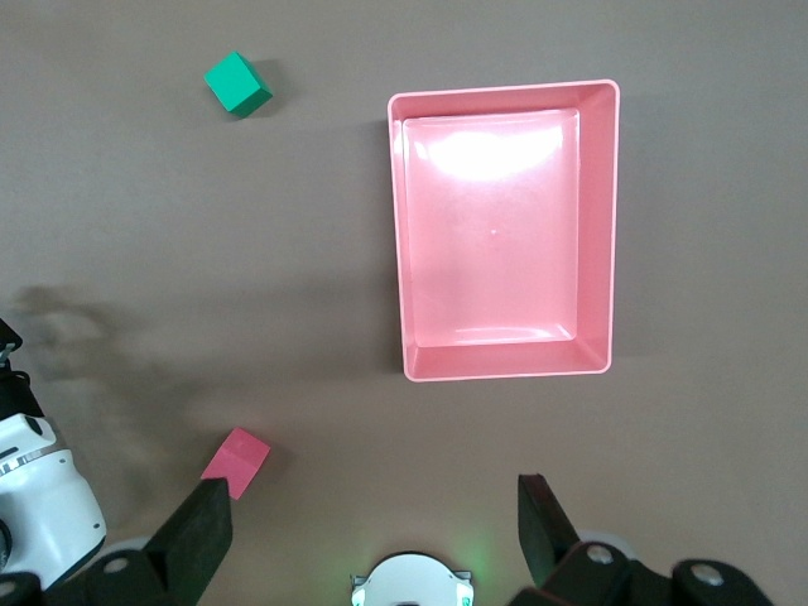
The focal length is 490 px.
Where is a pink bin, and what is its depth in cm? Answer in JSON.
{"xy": [506, 171], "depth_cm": 61.5}
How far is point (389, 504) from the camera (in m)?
0.73
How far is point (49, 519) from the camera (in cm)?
46.5
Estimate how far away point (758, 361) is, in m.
0.66
